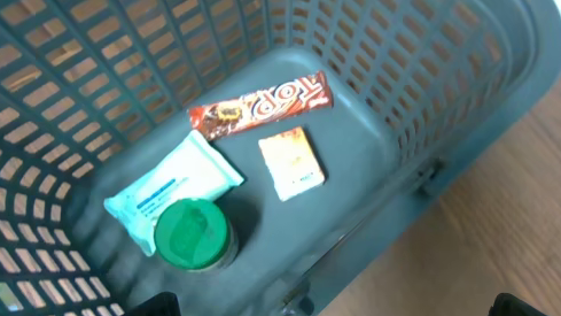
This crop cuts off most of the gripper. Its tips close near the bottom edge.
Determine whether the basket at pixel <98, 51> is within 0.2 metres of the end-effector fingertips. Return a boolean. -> False
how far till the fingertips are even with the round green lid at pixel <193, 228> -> 219 millimetres.
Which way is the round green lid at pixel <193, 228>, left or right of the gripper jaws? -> Left.
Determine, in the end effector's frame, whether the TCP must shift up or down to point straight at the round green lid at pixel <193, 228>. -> Down.
